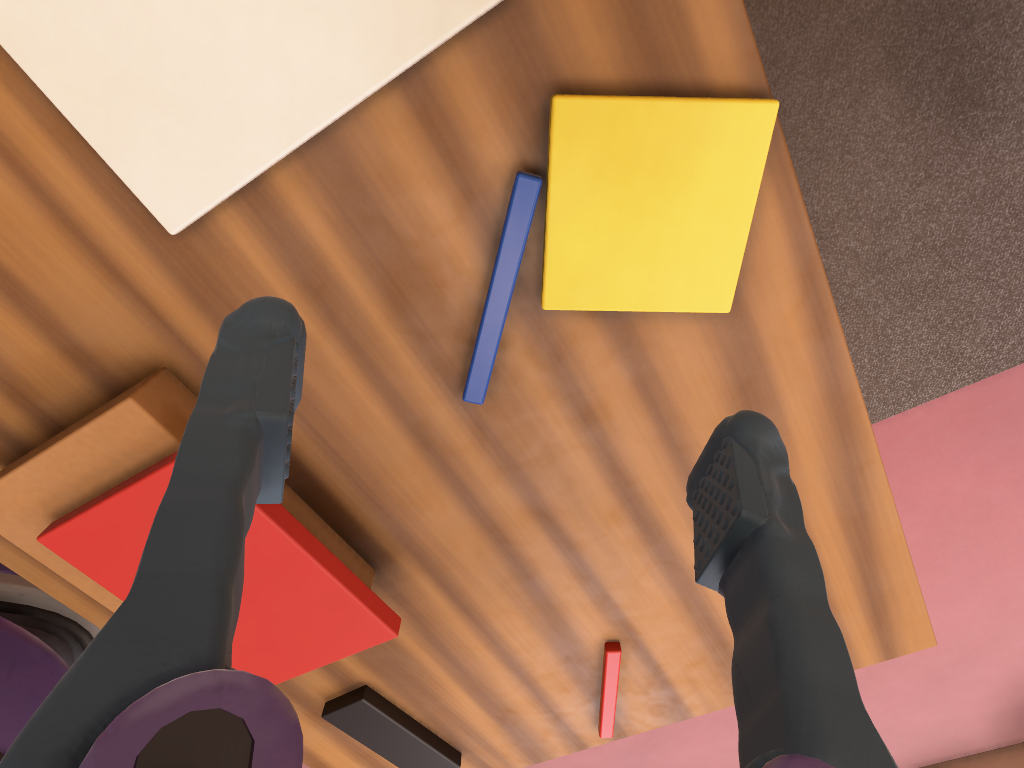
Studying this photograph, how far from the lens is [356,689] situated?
470mm

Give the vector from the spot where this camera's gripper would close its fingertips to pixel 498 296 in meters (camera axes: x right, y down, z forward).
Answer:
(-0.007, -0.051, 0.145)

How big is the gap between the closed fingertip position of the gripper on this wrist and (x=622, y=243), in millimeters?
158

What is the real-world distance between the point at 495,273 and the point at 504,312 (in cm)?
2.2

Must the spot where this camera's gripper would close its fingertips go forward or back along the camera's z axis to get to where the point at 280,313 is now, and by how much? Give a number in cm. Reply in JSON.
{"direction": "back", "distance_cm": 2.3}

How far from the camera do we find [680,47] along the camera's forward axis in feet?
0.77

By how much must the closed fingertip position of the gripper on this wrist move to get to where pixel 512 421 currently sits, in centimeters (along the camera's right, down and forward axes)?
(0.0, 1.8, 19.6)

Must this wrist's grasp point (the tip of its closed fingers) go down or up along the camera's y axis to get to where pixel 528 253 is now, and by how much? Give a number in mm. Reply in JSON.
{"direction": "up", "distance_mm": 73}

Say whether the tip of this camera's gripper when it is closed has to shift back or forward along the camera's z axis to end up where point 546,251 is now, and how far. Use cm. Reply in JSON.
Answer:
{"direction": "forward", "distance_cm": 13.1}

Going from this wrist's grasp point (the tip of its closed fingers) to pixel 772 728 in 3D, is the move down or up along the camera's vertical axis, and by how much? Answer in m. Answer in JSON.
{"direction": "down", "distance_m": 0.043}

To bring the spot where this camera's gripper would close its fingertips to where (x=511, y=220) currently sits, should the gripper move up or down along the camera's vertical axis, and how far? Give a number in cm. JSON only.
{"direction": "up", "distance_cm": 8.4}

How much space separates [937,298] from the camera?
3.131 ft

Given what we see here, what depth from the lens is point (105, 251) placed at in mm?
279

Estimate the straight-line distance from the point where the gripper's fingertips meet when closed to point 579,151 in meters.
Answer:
0.16

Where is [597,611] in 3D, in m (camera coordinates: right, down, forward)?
(0.067, 0.178, 0.421)

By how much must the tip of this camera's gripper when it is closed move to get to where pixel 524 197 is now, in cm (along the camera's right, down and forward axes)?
(0.6, -9.4, 12.0)

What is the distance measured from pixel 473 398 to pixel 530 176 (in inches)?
4.93

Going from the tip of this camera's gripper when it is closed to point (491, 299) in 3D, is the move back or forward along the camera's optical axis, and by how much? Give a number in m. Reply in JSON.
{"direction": "forward", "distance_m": 0.146}

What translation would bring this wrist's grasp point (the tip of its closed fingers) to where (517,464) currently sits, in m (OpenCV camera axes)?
(0.003, 0.047, 0.213)
